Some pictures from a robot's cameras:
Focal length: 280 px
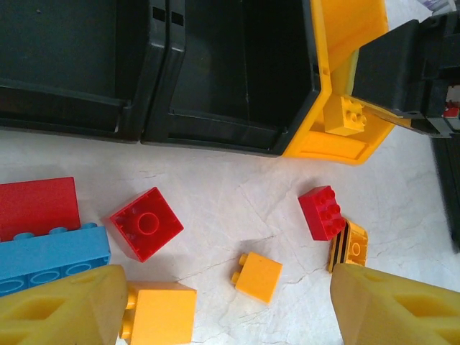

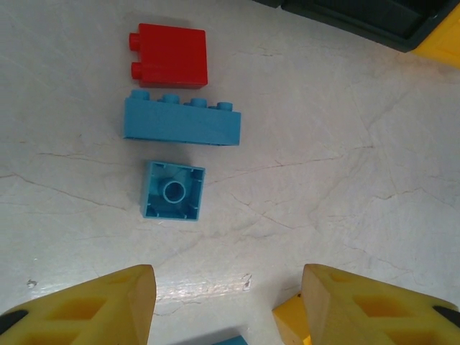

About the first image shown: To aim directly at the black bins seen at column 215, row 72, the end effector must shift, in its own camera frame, up.
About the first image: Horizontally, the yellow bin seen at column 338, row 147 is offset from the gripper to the right.
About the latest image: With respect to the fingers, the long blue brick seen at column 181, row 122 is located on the left.
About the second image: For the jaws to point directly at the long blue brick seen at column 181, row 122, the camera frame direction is up.
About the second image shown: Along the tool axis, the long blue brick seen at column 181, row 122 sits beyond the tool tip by 77 mm.
